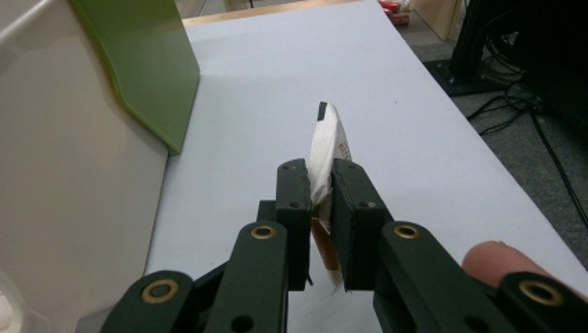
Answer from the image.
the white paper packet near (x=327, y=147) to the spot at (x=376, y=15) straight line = 304 mm.
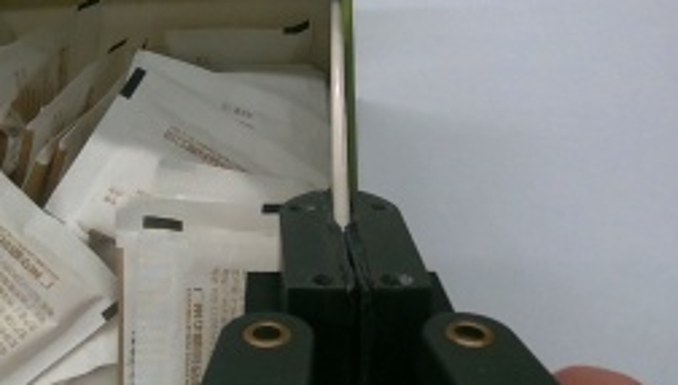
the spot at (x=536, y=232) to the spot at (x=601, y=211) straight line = 30 mm.
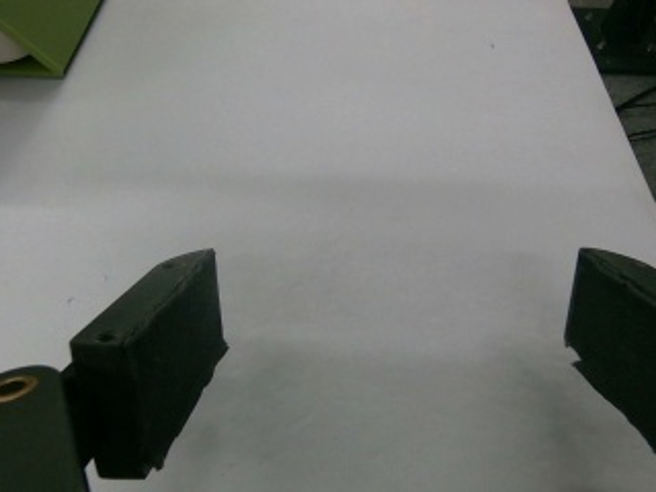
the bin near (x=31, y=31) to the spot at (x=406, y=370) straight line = 163 mm.
